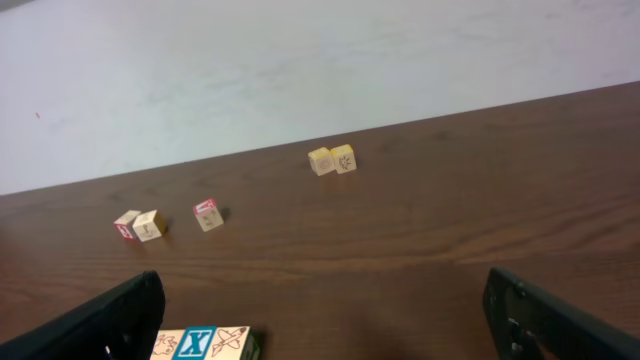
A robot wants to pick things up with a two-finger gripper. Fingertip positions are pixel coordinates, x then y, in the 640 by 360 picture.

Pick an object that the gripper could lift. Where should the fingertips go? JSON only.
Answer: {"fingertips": [[187, 231], [234, 208]]}

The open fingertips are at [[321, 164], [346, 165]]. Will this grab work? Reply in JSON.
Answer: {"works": false, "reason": "too_narrow"}

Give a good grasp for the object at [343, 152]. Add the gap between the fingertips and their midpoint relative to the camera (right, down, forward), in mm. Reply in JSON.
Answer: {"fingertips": [[307, 169], [360, 160]], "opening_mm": 83, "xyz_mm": [25, -21, 499]}

